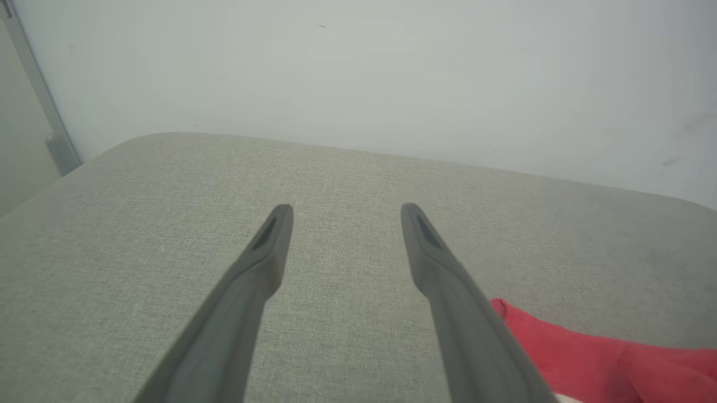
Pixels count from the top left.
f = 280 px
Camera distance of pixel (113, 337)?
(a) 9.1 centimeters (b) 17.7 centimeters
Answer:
b
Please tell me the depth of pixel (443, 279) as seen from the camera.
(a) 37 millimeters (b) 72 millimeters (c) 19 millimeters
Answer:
b
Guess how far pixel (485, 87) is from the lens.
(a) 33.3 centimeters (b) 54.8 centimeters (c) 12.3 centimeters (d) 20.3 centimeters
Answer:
b
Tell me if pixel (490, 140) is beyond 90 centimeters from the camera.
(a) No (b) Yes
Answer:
a
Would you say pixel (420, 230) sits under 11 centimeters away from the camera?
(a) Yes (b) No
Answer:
a
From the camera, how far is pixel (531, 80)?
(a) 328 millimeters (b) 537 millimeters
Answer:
b
